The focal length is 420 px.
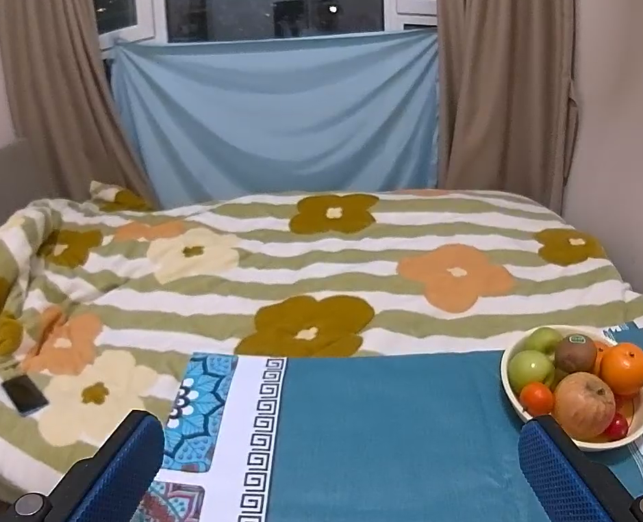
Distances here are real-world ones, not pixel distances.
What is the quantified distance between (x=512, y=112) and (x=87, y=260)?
1.562 metres

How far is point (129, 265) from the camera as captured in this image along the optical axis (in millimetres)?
1103

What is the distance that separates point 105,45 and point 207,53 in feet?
1.480

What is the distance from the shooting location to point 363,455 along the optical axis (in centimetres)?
38.7

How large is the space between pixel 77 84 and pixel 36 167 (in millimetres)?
377

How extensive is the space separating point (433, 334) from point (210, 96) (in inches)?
49.57

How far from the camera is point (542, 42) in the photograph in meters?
1.259

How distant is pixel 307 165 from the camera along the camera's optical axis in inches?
66.51

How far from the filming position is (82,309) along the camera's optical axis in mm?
973

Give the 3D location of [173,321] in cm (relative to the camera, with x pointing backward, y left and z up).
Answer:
(-92.4, 34.2, -13.4)

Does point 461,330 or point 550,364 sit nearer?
point 550,364

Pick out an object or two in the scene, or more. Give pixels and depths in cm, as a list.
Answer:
- phone (24, 393): 70.5 cm

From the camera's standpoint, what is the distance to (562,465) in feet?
0.256

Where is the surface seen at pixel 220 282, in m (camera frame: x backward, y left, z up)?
(-1.041, 0.255, -0.051)

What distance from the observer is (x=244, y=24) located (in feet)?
4.735

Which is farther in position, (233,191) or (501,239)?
(233,191)

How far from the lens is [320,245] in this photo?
3.824 feet

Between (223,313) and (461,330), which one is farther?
(223,313)
